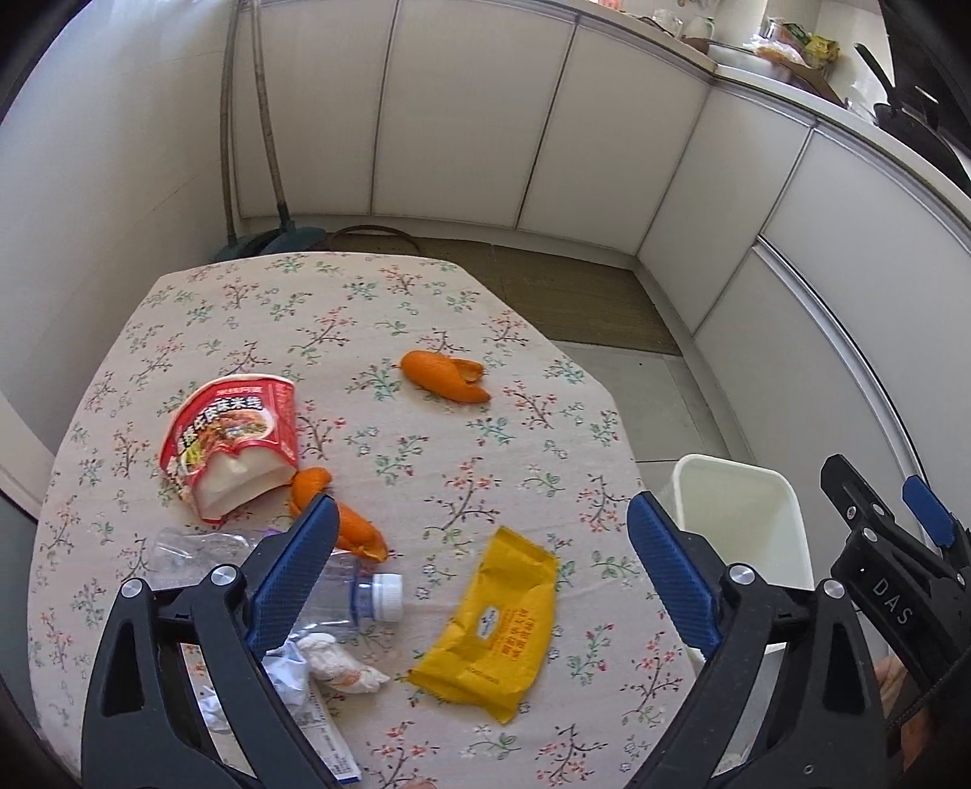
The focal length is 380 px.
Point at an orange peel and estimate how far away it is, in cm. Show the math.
Pixel: (446, 377)
Edges: (400, 367), (482, 386)
Span in pixels = √((482 - 400)² + (386 - 367)²) = 84 px
Actual span ≈ 8.0 cm
Depth = focal length · actual span / span in pixels = 380 · 8.0 / 84 = 36.2 cm
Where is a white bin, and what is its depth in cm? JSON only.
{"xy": [738, 522], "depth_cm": 41.8}
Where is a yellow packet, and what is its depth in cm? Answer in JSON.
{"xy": [492, 619], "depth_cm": 21.8}
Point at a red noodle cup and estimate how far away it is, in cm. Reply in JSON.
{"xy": [234, 434], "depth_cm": 21.4}
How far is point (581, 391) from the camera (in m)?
0.39
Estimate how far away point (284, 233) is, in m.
0.68
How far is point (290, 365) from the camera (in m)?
0.32
